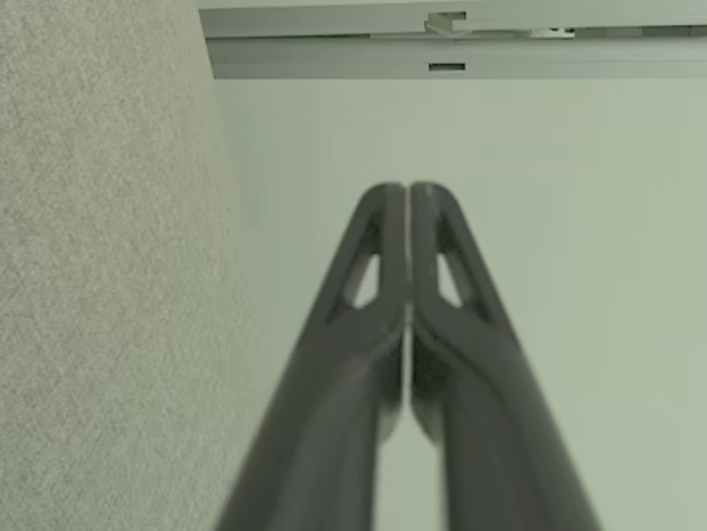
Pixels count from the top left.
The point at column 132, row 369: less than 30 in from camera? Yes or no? Yes
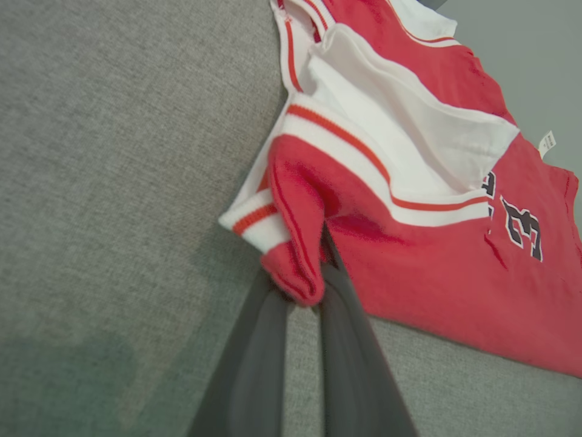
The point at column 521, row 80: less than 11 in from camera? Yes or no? No
